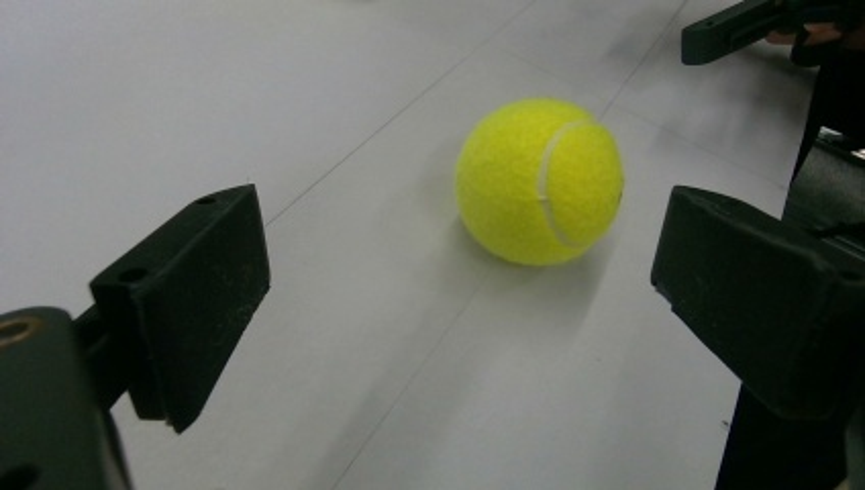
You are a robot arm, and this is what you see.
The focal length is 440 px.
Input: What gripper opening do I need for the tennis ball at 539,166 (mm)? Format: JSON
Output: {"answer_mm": 62}
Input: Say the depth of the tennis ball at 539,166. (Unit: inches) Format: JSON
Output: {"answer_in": 6.0}
